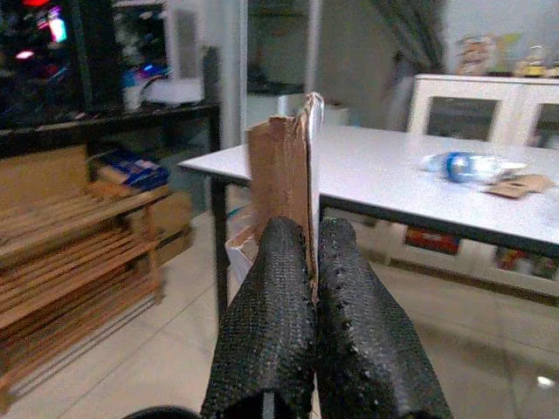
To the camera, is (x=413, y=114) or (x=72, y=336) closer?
(x=72, y=336)

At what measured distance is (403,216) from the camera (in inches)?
19.61

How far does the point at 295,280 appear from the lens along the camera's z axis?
0.219 ft

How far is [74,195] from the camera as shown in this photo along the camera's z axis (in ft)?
3.810

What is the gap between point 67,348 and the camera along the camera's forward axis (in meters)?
1.106

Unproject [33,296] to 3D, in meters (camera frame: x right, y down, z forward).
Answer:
(-0.685, 0.255, 0.991)

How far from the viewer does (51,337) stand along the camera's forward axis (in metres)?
1.112

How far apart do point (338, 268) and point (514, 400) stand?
4.041ft

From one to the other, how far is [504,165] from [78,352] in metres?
1.244

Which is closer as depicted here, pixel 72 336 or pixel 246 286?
pixel 246 286

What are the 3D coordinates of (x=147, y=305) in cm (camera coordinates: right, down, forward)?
(-48.7, 37.1, 131.4)

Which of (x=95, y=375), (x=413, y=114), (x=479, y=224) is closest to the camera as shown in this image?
(x=479, y=224)

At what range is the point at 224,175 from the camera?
0.657m

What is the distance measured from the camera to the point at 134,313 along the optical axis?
1.268 metres

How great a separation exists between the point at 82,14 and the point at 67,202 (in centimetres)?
60.5

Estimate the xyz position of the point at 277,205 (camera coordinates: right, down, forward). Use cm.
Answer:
(0.0, 0.0, 13.0)

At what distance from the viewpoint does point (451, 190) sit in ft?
1.868

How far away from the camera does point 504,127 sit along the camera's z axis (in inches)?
50.97

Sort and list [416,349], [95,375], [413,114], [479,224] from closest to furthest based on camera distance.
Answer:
[416,349] → [479,224] → [95,375] → [413,114]

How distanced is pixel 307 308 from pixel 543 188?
0.680 metres

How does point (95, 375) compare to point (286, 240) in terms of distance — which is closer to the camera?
point (286, 240)

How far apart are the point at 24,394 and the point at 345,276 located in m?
1.244

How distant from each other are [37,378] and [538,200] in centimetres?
128.1
